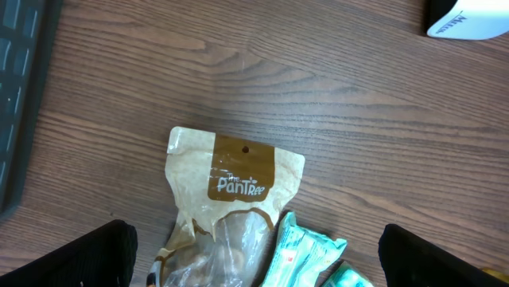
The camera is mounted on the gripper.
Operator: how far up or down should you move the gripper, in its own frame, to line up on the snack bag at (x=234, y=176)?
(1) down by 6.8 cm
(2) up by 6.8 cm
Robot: (1) down by 6.8 cm
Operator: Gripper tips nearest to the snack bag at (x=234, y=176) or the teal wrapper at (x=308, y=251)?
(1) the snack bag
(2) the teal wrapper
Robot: (1) the snack bag
